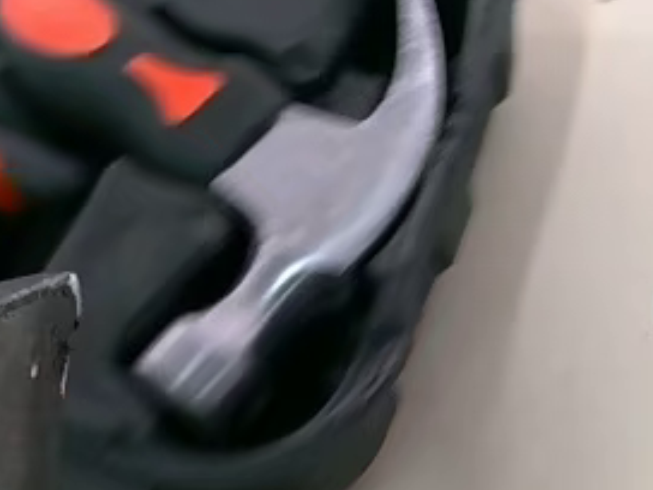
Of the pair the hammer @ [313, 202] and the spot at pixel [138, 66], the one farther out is the spot at pixel [138, 66].
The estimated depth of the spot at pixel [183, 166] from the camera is 19 cm.
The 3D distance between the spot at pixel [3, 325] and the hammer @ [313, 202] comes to 10 cm.
